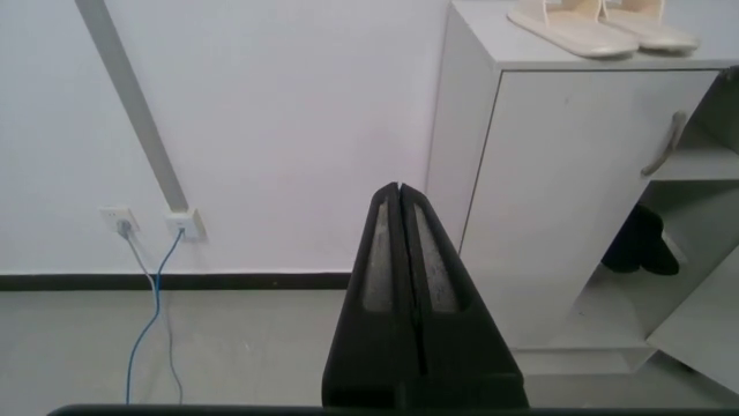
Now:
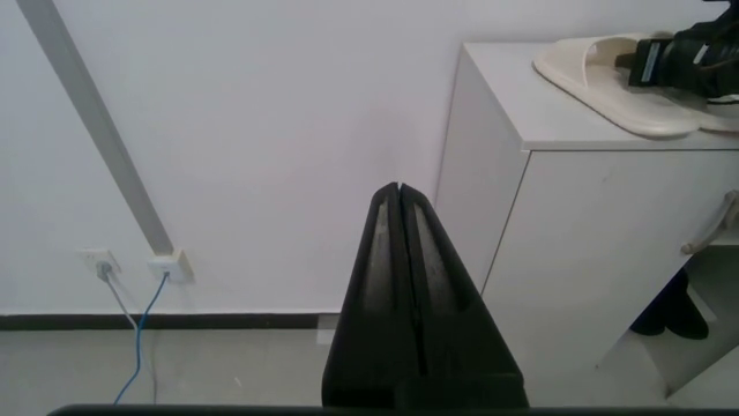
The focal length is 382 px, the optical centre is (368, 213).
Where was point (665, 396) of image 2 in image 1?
[644, 338]
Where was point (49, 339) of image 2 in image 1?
[72, 298]
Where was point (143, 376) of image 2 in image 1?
[160, 330]
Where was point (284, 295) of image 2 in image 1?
[291, 254]
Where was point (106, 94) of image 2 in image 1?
[133, 53]
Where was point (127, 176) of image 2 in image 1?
[149, 133]
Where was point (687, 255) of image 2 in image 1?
[647, 178]
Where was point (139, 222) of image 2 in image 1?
[158, 178]
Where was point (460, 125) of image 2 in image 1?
[448, 76]
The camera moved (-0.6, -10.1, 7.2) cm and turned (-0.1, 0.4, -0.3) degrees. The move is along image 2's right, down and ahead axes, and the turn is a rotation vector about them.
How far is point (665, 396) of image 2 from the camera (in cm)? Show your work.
Same point in image 1: (644, 338)
Lens distortion: small
Without the rotation = (644, 338) rotated by (0.1, -0.4, 0.3) degrees = (639, 338)
Shift in y = 338 − 396 = -58 px
Pixels from centre = 338 − 213 = 125 px
Depth = (focal length × move down − pixels from centre × move ahead) ÷ shift = (382 × (-10.1) − 125 × 7.2) ÷ (-58) = (-3858.2 − 900) ÷ (-58) = -4758.2 ÷ (-58) = 82.0 cm
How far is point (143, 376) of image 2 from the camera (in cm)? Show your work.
Same point in image 1: (160, 330)
Lens distortion: small
Without the rotation = (160, 330) rotated by (0.1, -0.4, 0.3) degrees = (156, 329)
Shift in y = 329 − 376 = -47 px
Pixels from centre = 329 − 213 = 116 px
Depth = (focal length × move down − pixels from centre × move ahead) ÷ shift = (382 × (-10.1) − 116 × 7.2) ÷ (-47) = (-3858.2 − 835.2) ÷ (-47) = -4693.4 ÷ (-47) = 99.9 cm
